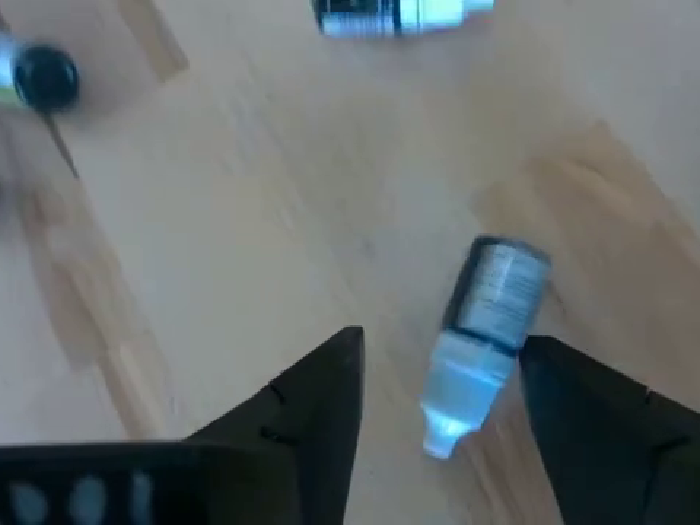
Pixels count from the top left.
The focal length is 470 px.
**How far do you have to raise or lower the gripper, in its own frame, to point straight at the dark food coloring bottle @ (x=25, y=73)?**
Up by 6.2 cm

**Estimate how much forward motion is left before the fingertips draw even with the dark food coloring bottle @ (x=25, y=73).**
4.0 cm

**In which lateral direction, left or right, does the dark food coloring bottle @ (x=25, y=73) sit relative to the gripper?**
Left

